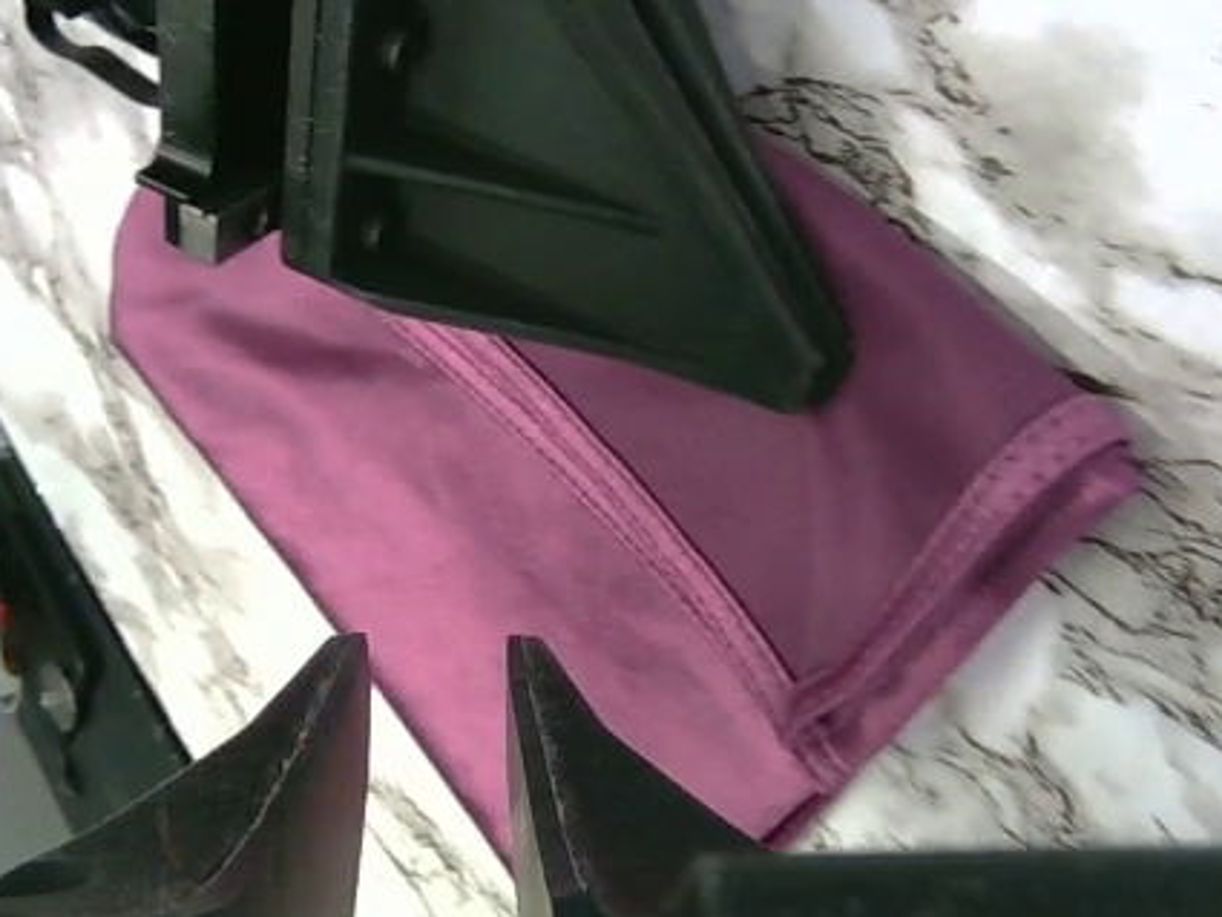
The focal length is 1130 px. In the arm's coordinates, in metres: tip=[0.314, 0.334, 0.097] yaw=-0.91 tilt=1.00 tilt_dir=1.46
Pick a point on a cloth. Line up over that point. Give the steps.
Cloth: at (757, 584)
Spot straight below the gripper: (774, 548)
Offset right in the image: about -0.002 m
Offset up in the image: about -0.007 m
Image right, in the arm's axes = (cos(yaw), sin(yaw)) = (cos(-0.91), sin(-0.91)) = (0.614, -0.790)
Image up, in the arm's axes = (-sin(yaw), cos(yaw)) = (0.790, 0.614)
Move = offset right * image right + offset up * image up = -0.002 * (0.614, -0.790) + (-0.007) * (0.790, 0.614) = (-0.007, -0.003) m
New position = tip + move = (0.314, 0.334) + (-0.007, -0.003) = (0.307, 0.331) m
Distance to move = sqrt((-0.007)^2 + (-0.003)^2) = 0.008 m
Lined up before moving (within 0.02 m)? 0.008 < 0.02, so yes
